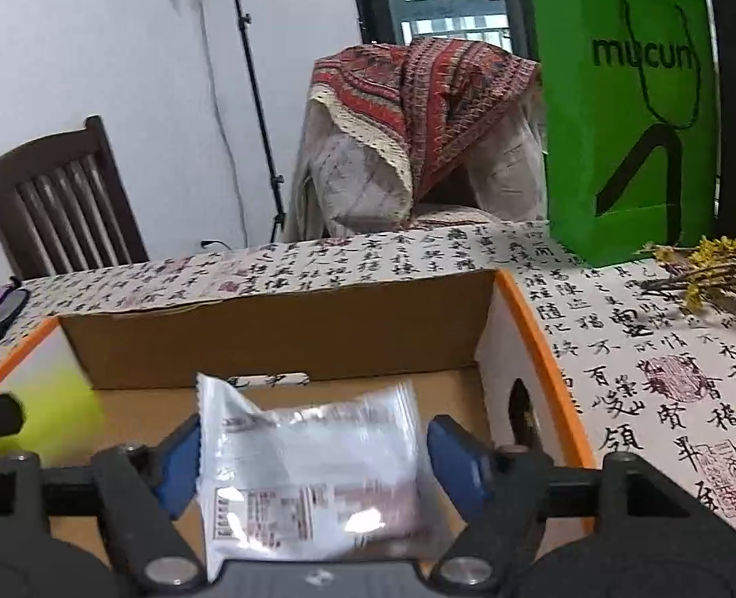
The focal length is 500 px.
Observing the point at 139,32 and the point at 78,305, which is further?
the point at 139,32

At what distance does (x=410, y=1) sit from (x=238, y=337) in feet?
6.645

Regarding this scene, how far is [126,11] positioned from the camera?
1.175 meters

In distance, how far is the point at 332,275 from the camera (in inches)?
20.03

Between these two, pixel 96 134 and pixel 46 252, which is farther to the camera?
pixel 96 134

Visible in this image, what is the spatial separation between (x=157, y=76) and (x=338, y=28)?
2.181ft

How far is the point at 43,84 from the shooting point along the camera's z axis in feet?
2.830

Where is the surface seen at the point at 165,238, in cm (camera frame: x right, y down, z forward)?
(-59.7, -18.4, 139.8)

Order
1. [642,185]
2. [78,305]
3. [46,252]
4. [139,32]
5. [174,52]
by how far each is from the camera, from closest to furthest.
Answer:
[642,185] → [78,305] → [46,252] → [139,32] → [174,52]

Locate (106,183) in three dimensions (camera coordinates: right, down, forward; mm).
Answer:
(-615, -278, 1051)

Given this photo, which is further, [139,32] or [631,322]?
[139,32]

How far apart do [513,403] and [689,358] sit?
0.163 m

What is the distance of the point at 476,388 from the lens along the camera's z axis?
309mm

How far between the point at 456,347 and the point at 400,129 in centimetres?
76.1

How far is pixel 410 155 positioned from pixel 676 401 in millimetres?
822

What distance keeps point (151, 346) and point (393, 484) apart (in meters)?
0.272

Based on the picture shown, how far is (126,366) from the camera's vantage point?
348 millimetres

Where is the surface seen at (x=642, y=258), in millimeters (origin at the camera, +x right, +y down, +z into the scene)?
(274, -40, 443)

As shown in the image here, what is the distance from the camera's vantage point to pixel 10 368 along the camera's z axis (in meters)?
0.275

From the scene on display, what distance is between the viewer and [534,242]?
1.702ft

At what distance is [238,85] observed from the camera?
5.192ft

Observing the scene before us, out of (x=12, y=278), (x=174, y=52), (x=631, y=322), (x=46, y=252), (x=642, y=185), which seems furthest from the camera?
(x=174, y=52)

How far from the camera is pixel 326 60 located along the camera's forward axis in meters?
1.081
